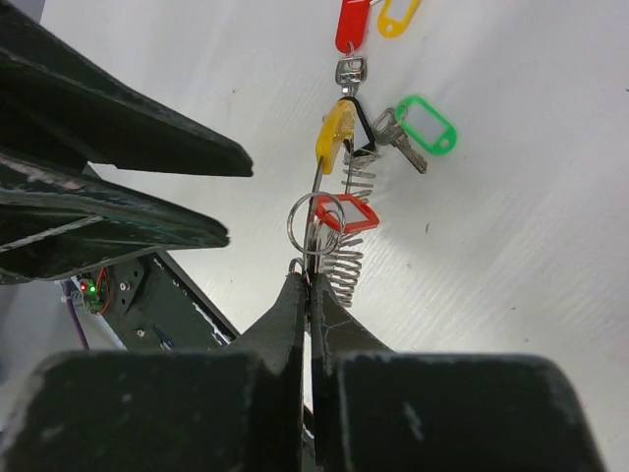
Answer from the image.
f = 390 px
Would tapping the green-tagged key at column 425, row 125 from the right move it closer to the middle of the image? -> Yes
If paint floods the photo upward from the bottom, does the yellow tag at column 396, row 15 stay clear of it longer than the green-tagged key at column 425, row 125? -> Yes
